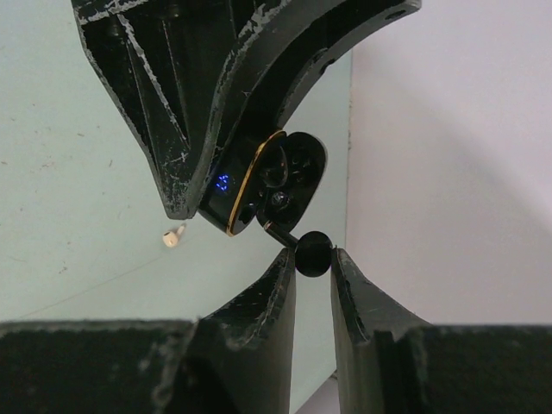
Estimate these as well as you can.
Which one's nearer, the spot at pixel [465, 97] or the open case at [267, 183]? The open case at [267, 183] sits closer.
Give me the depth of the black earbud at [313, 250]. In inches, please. 5.7 in from the camera.
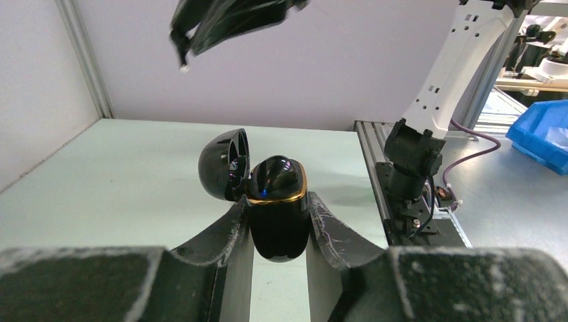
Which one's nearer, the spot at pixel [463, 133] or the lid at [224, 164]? The lid at [224, 164] sits closer.
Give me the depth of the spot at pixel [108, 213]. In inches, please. 19.6 in from the camera.
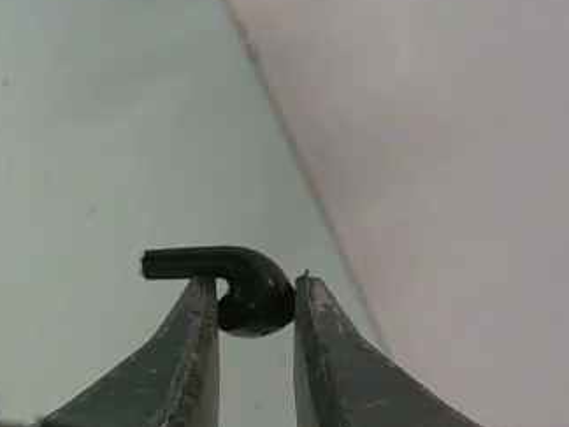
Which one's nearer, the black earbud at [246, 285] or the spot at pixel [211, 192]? The black earbud at [246, 285] sits closer.
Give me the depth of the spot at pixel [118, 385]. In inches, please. 3.5 in from the camera.
